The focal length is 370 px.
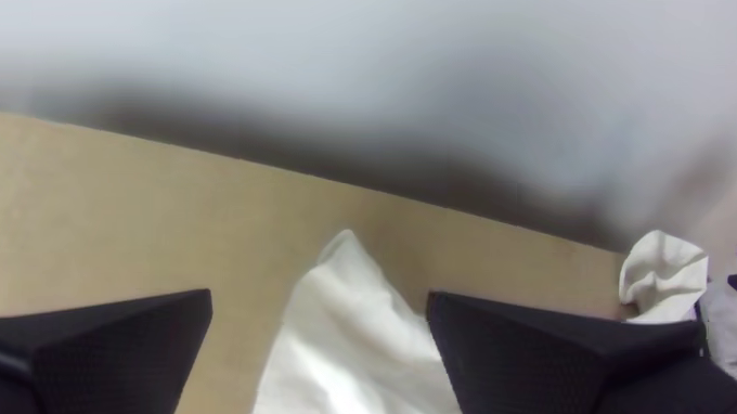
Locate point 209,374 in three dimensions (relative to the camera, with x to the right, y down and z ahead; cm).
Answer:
(-7.2, 7.9, 15.1)

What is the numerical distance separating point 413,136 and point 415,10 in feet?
0.58

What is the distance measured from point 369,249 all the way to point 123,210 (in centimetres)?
15.5

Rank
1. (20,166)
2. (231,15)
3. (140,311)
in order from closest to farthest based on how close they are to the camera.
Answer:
(140,311) < (20,166) < (231,15)

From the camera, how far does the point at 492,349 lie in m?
0.08

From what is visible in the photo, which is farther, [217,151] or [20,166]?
[217,151]

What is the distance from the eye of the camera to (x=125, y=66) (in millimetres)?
360

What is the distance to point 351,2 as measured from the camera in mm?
347

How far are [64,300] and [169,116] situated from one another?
1.153ft

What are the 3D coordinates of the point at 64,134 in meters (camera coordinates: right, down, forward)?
(-0.204, -0.050, 0.189)

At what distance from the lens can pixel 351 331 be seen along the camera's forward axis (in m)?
0.20

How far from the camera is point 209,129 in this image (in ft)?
1.48

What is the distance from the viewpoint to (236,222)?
0.21 metres

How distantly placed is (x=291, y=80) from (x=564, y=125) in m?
0.39

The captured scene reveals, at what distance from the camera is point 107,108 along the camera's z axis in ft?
1.30

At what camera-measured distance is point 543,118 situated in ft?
1.59

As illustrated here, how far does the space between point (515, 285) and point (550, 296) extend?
0.147 ft

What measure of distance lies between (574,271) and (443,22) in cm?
29.6

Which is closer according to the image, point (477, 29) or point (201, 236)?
point (201, 236)

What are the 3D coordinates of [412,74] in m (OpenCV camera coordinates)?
(0.055, -0.155, 0.420)

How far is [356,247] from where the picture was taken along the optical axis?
0.785 feet

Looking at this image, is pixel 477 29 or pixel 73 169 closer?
pixel 73 169

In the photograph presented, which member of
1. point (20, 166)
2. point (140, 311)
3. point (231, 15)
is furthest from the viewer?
point (231, 15)
